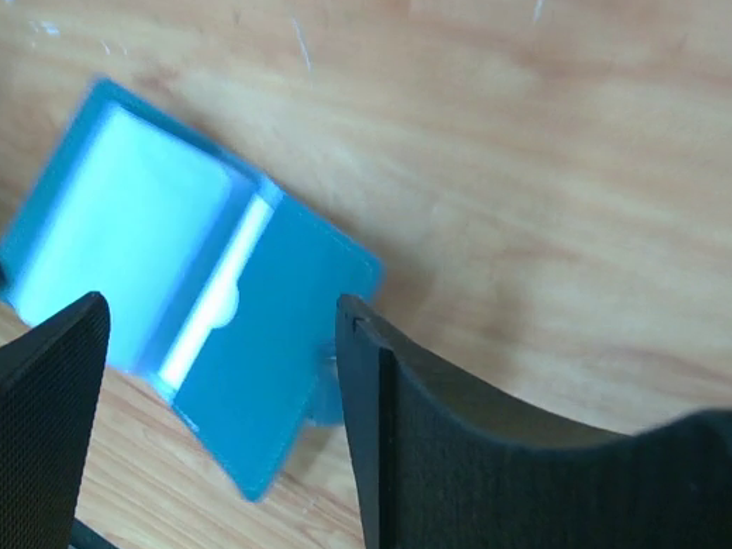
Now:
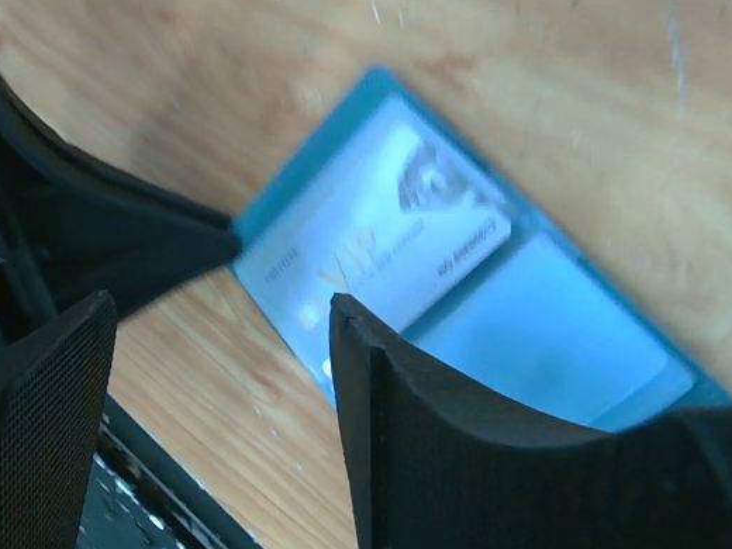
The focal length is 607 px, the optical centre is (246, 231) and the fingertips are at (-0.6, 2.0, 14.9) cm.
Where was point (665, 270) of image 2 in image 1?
[322, 203]
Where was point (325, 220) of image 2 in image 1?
[82, 214]
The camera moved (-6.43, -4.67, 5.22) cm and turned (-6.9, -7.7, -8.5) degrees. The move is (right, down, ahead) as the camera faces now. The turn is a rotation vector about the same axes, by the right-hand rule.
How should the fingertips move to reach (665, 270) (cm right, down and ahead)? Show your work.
Match in image 1: (322, 203)
Lens distortion: small
Without the rotation = (322, 203) rotated by (6.9, 7.7, 8.5) degrees = (417, 146)
Shift in x = 417 − 665 = -248 px
Pixels from centre = 417 − 246 = 171 px
Depth = (focal length × move right − pixels from centre × move ahead) / shift = (607 × (-6.43) − 171 × 5.22) / (-248) = (-3903.01 − 892.62) / (-248) = -4795.63 / (-248) = 19.3 cm
Right of the camera ≈ 13.5 cm
Down from the camera ≈ 1.3 cm
From the fingertips = (right, down, depth) − fingertips = (13.5, 1.3, 19.3) − (-0.6, 2.0, 14.9) = (14.1, -0.7, 4.4) cm
Is that point where the fingertips would close? no
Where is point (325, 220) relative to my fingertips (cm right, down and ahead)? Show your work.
Match in image 1: (82, 214)
Lens distortion: small
Without the rotation = (82, 214) rotated by (6.9, 7.7, 8.5) degrees = (175, 124)
Shift in x = 175 − 325 = -150 px
Pixels from centre = 175 − 246 = -71 px
Depth = (focal length × move right − pixels from centre × move ahead) / shift = (607 × (-6.43) − (-71) × 5.22) / (-150) = (-3903.01 − (-370.62)) / (-150) = -3532.39 / (-150) = 23.5 cm
Right of the camera = (x − centre x) × depth / focal length = (325 − 246) × 23.5 / 607 = 3.1 cm
Down from the camera = (y − centre y) × depth / focal length = (220 − 231) × 23.5 / 607 = -0.4 cm
From the fingertips = (right, down, depth) − fingertips = (3.1, -0.4, 23.5) − (-0.6, 2.0, 14.9) = (3.7, -2.4, 8.6) cm
Is that point where the fingertips would close? no
